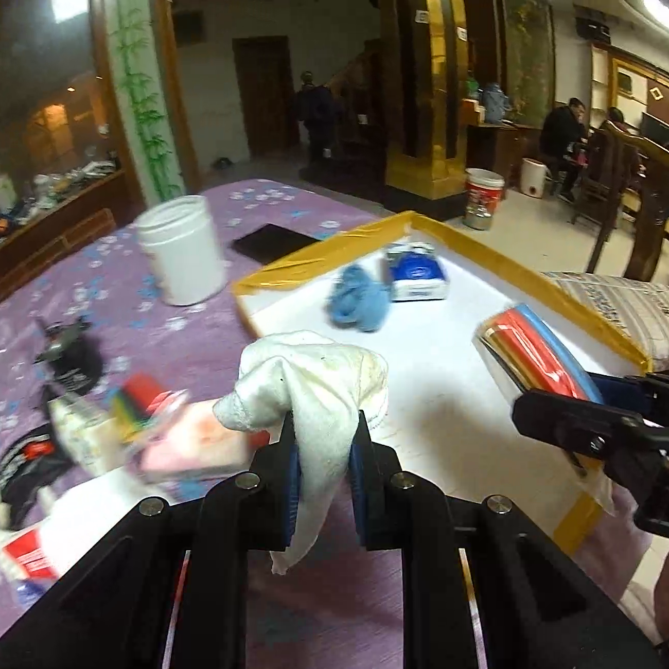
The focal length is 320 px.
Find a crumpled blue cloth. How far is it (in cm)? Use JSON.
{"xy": [357, 301], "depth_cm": 24.3}
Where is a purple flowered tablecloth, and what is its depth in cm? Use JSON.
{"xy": [98, 294], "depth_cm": 35.9}
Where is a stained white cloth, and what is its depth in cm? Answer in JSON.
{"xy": [319, 376], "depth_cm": 11.3}
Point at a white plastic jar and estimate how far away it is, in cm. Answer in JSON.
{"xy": [182, 247], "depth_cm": 27.1}
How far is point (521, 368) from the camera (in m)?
0.113
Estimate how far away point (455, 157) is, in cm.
167.5
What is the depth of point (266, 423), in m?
0.112
